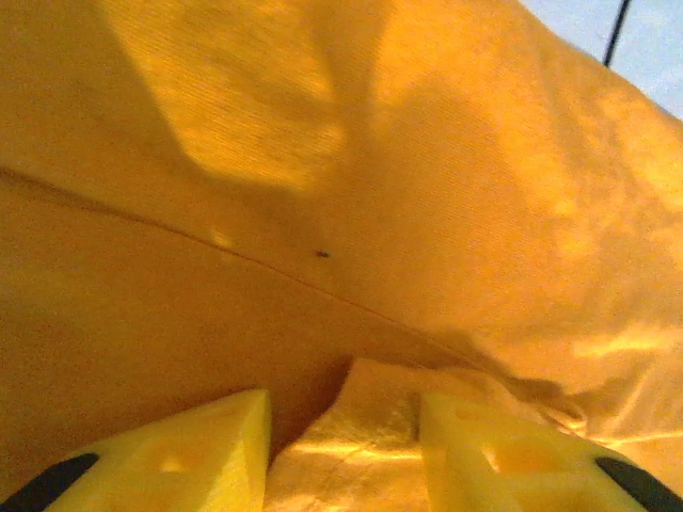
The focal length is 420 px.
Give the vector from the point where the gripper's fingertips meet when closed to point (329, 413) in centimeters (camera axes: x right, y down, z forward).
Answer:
(-0.4, 0.1, 0.1)

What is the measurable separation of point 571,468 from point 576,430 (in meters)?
0.087

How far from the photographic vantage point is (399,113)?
9.5 cm

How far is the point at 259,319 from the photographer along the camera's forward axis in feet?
0.295

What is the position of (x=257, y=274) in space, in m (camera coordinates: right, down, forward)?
(-0.017, 0.003, 0.089)

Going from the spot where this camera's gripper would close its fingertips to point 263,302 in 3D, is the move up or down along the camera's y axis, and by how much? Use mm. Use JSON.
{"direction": "up", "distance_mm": 25}

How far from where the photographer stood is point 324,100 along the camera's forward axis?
8.8cm

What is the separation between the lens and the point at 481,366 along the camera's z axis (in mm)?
116

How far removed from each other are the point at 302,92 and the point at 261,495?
8.4cm

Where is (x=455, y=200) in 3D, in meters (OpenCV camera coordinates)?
(0.029, -0.015, 0.104)

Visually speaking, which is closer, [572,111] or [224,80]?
[224,80]

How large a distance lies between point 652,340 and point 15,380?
193 mm

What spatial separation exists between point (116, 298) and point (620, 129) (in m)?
0.151

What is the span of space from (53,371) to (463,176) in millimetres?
96

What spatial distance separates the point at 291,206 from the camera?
89 millimetres

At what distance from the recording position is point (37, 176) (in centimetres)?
7.0

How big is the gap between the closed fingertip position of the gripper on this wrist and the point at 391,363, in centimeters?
1.8

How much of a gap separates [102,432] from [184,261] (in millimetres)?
35

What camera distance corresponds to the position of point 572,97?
12.1 centimetres

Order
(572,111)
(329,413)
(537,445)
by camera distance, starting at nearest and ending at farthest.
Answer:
(537,445)
(329,413)
(572,111)

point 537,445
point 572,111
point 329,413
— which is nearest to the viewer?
point 537,445

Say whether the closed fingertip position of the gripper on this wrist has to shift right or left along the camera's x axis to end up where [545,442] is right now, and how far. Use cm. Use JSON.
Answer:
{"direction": "right", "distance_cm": 3.3}

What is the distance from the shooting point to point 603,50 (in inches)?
5.44

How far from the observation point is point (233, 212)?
3.38 inches

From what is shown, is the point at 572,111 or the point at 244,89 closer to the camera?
the point at 244,89

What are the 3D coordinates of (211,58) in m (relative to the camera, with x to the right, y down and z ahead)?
(-0.024, -0.037, 0.078)

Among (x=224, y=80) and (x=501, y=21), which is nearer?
(x=224, y=80)
